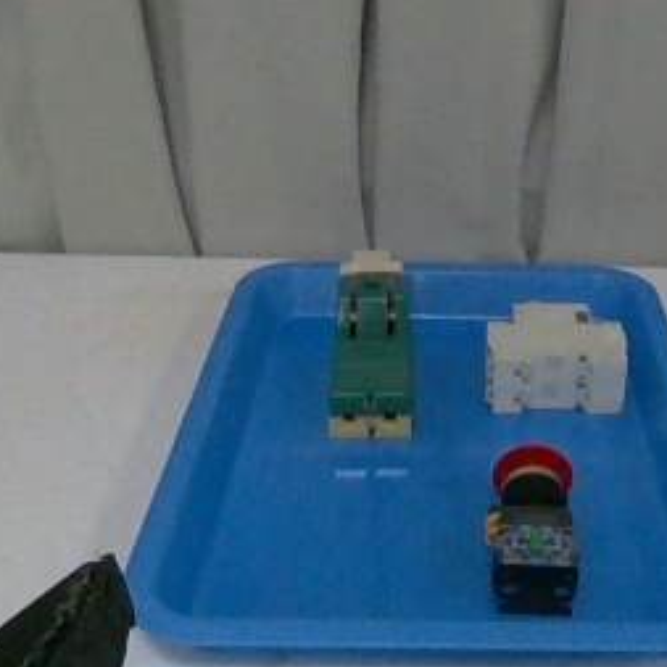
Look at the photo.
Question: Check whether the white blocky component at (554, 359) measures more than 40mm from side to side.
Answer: Yes.

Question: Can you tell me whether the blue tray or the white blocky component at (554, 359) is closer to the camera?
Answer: blue tray

